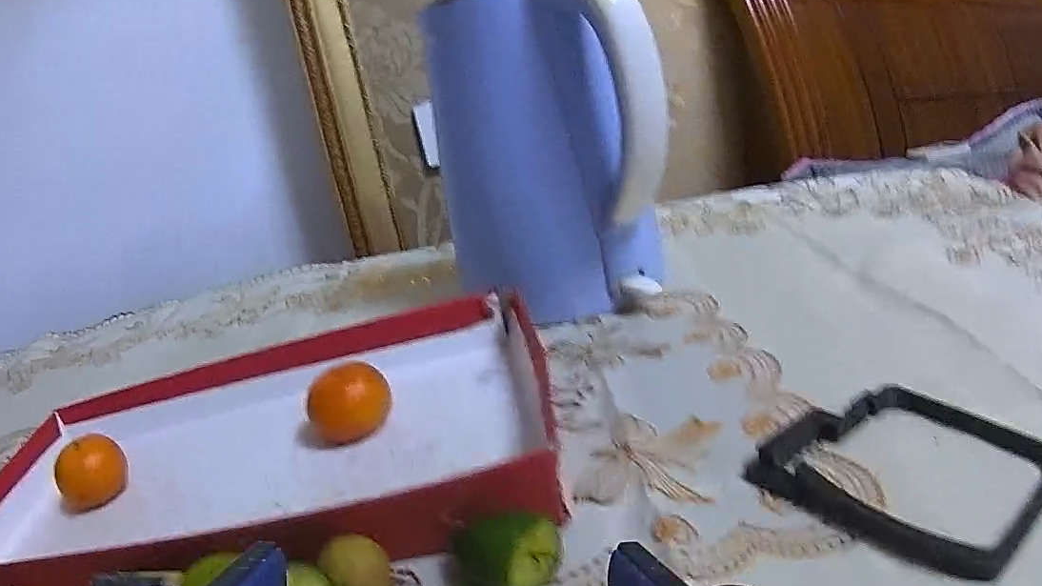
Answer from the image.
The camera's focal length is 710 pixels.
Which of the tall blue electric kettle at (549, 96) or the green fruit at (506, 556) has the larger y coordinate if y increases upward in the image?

The tall blue electric kettle.

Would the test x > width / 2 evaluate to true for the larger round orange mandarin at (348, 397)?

No.

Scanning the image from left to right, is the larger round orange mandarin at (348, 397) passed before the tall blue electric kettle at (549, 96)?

Yes.

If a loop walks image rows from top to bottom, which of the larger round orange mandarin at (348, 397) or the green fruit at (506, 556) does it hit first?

The larger round orange mandarin.

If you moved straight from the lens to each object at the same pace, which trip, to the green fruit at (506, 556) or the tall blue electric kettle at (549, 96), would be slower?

The tall blue electric kettle.

